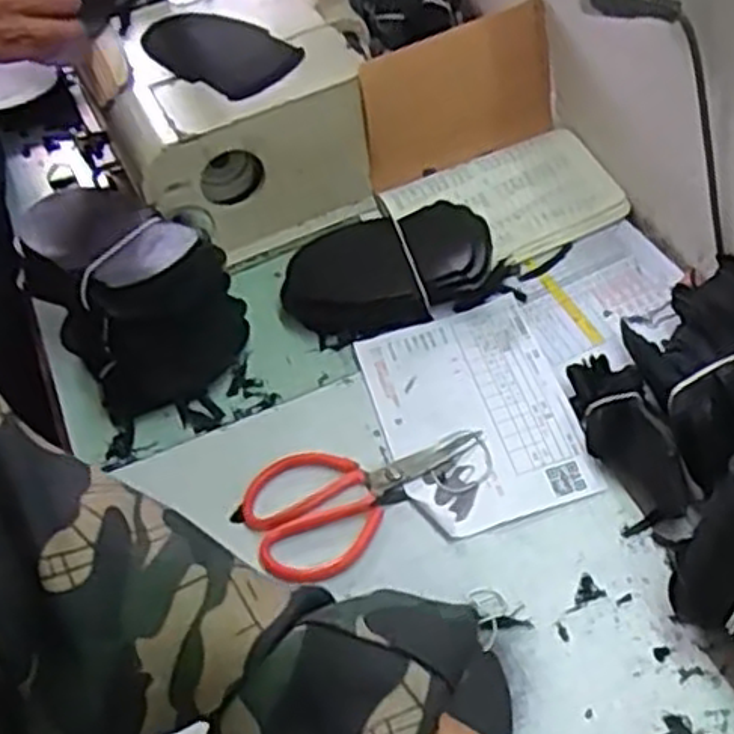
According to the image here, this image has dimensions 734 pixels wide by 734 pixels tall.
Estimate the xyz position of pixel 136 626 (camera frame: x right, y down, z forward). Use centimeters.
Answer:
(-8.4, 9.6, 33.7)

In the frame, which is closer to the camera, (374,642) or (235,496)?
(374,642)

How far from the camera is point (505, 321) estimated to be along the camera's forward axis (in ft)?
2.561

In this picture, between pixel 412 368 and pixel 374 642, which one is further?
pixel 412 368

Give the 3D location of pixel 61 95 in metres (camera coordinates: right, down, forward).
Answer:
(-0.331, -0.294, 1.059)

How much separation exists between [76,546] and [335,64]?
1.897 feet

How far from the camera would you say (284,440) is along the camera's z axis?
0.739 metres

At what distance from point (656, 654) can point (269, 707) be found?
0.348 metres

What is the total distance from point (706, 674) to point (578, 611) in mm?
93

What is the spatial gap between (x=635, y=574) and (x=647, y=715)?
9.9 cm

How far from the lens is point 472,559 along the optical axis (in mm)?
654

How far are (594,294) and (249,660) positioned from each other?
21.13 inches

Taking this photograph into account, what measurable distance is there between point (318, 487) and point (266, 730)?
36.9 cm

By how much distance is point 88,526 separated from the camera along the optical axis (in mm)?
354

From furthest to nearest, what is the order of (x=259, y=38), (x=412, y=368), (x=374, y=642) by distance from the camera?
(x=259, y=38) > (x=412, y=368) > (x=374, y=642)

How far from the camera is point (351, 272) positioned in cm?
80.1

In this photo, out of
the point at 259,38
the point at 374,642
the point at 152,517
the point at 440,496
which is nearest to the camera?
the point at 374,642

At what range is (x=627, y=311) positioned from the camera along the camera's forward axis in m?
0.765

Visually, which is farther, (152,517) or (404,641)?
(152,517)

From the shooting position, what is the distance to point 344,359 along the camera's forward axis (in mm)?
795

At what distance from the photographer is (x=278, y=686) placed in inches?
13.06

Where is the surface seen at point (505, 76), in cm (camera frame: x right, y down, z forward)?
(13.1, -26.9, 86.3)

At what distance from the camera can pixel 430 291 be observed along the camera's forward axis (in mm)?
780
